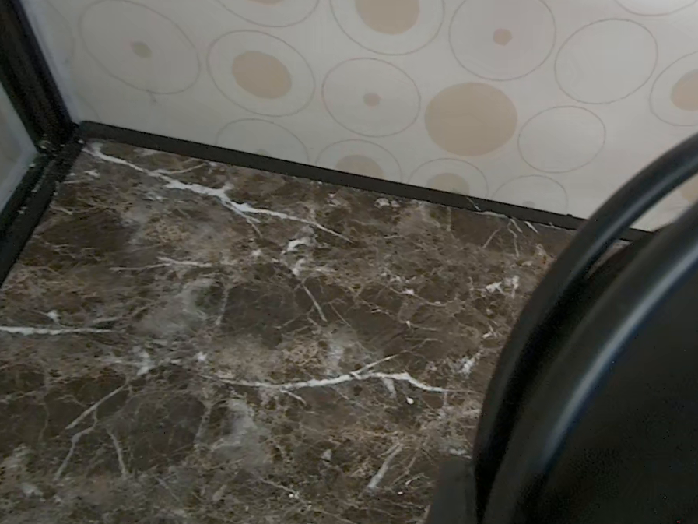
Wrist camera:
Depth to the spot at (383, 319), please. Maybe 0.551 meters.
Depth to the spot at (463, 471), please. Maybe 0.086 meters.
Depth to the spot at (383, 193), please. Maybe 0.621 meters.
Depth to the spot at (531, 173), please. Maybe 0.612 meters.
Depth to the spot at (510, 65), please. Maybe 0.489 meters.
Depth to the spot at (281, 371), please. Maybe 0.523 meters.
